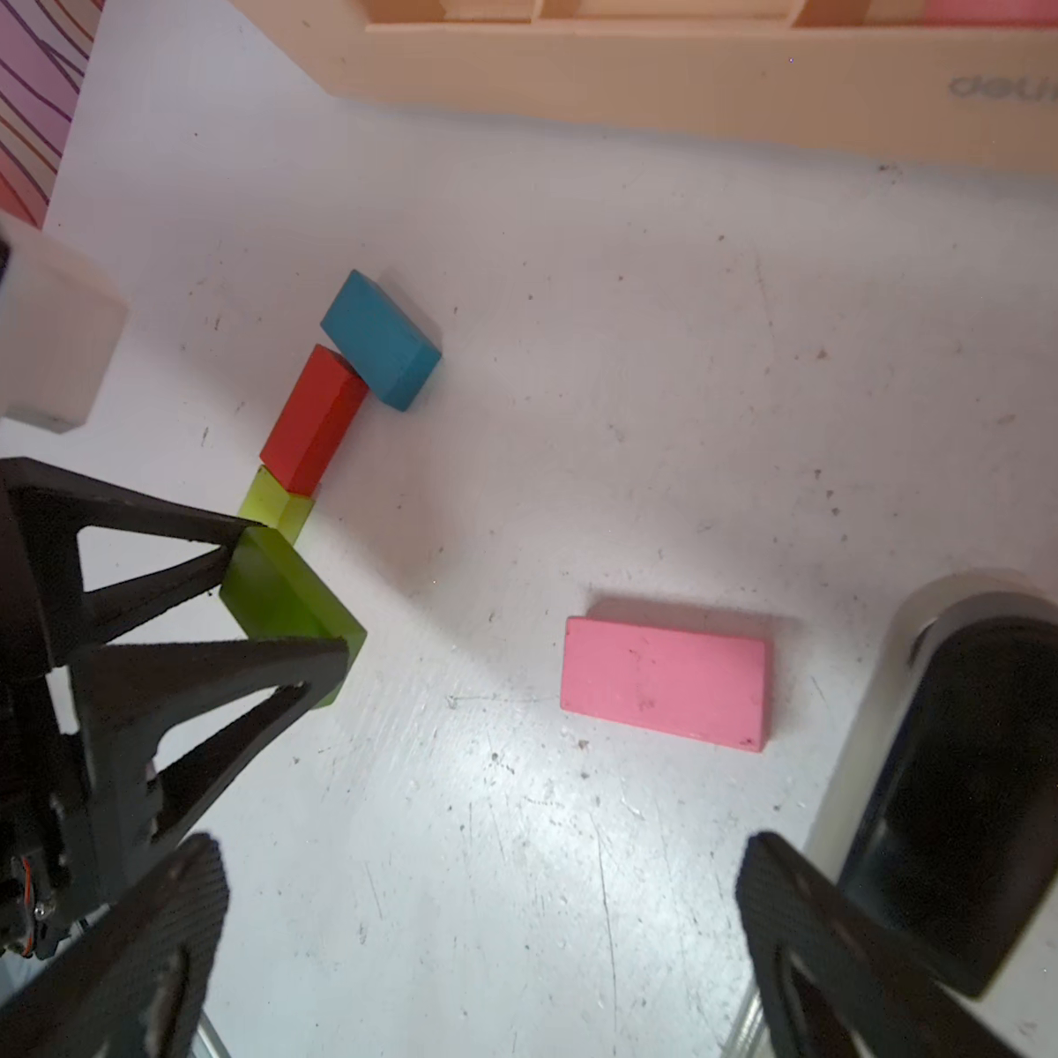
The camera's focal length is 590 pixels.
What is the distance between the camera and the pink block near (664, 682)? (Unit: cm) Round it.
18cm, roughly.
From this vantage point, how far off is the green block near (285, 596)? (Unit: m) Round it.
Maybe 0.20m.
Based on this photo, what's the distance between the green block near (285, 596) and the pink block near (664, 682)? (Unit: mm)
I get 126mm.
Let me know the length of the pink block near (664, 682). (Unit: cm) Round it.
About 6cm, I think.
